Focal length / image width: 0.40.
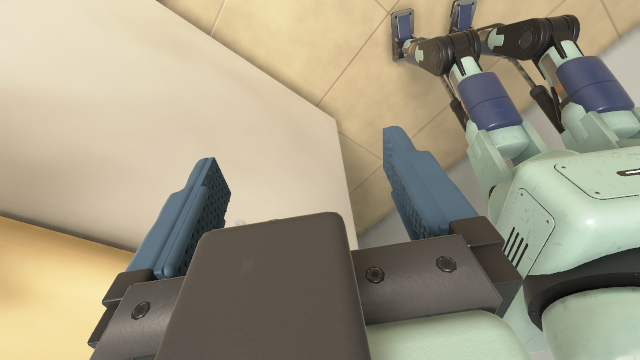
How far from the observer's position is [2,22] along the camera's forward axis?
0.440 metres

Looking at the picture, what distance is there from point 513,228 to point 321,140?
2.150 feet

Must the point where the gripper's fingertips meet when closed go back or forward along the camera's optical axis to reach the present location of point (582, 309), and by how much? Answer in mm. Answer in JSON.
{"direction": "forward", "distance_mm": 83}

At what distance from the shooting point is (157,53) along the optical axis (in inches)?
25.45

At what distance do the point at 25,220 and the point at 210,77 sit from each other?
0.534 m

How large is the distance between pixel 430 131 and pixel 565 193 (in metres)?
1.022

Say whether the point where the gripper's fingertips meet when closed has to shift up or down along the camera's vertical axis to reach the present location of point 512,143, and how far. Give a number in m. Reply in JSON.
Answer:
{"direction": "up", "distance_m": 0.051}

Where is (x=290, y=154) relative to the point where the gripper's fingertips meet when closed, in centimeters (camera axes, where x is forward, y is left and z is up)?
(56.8, 7.0, 5.9)

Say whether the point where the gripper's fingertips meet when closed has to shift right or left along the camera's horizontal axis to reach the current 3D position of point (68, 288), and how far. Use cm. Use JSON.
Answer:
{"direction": "left", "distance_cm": 25.1}

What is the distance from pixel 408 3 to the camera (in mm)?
873

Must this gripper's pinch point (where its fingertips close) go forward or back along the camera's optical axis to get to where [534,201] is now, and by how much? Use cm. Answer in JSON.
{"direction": "forward", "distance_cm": 11.7}

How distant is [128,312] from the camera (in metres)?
0.069

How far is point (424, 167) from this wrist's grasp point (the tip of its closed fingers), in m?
0.071

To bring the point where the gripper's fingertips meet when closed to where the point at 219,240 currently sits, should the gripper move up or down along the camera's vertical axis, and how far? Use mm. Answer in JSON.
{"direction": "down", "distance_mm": 23}

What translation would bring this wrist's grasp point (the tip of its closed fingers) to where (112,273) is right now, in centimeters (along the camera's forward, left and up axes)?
(13.6, 21.8, -11.3)

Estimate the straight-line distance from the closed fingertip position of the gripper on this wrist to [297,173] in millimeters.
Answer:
533

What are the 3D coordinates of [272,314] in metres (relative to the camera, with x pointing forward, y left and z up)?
(0.041, 0.007, -0.020)

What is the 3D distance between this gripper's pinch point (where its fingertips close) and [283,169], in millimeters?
511

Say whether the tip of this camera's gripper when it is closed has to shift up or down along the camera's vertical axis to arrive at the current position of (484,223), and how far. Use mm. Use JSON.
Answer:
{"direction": "down", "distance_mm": 24}

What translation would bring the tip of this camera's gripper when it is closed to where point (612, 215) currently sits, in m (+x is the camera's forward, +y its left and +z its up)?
(0.066, -0.256, -0.040)
